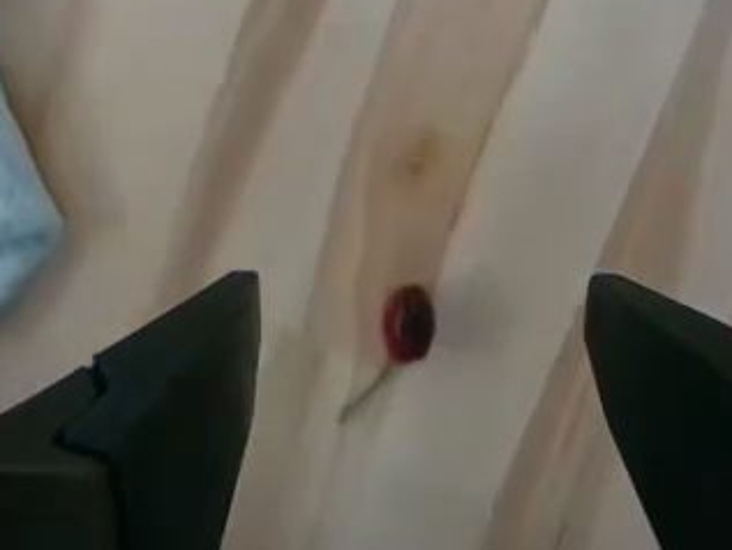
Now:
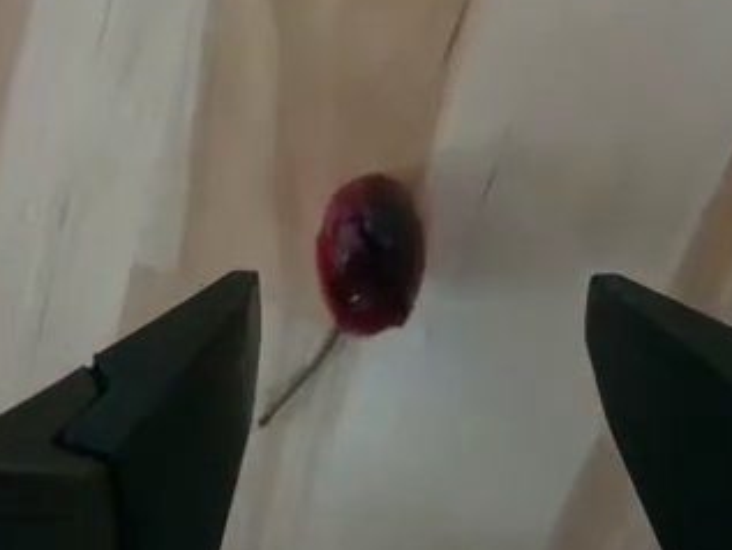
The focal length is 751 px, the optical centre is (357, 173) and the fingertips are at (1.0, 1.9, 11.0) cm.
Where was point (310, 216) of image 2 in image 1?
[375, 304]
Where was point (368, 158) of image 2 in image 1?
[408, 276]
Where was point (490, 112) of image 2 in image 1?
[473, 255]
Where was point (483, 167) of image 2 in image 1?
[469, 283]
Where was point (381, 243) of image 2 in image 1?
[418, 315]
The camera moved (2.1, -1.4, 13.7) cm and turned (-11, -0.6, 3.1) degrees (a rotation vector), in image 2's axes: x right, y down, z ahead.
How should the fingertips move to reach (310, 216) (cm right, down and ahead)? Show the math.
Match in image 1: (375, 304)
Lens distortion: small
With the camera's turn undone = (375, 304) rotated by (11, 0.6, -3.1) degrees = (386, 157)
Parallax in x = 386 - 310 = 76 px
Pixels from centre = 386 - 357 = 29 px
Depth = (focal length * move right - pixels from centre * move ahead) / parallax = (751 * 2.1 - 29 * 13.7) / 76 = (1577.1 - 397.3) / 76 = 1179.8 / 76 = 15.5 cm
Right of the camera = (x - centre x) * depth / focal length = (310 - 357) * 15.5 / 751 = -1.0 cm
Down from the camera = (y - centre y) * depth / focal length = (216 - 173) * 15.5 / 751 = 0.9 cm
Offset = (right, down, depth) - fingertips = (-1.0, 0.9, 15.5) - (1.0, 1.9, 11.0) = (-2.0, -1.0, 4.5) cm
Between the fingers? no
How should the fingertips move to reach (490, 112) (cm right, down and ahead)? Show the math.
Match in image 1: (473, 255)
Lens distortion: small, but the shift is too small to rely on once the turn is undone
Estimated depth: about 13.4 cm
Right of the camera = (x - centre x) * depth / focal length = (490 - 357) * 13.4 / 751 = 2.4 cm
Down from the camera = (y - centre y) * depth / focal length = (112 - 173) * 13.4 / 751 = -1.1 cm
Offset = (right, down, depth) - fingertips = (2.4, -1.1, 13.4) - (1.0, 1.9, 11.0) = (1.4, -3.0, 2.4) cm
Between the fingers? no
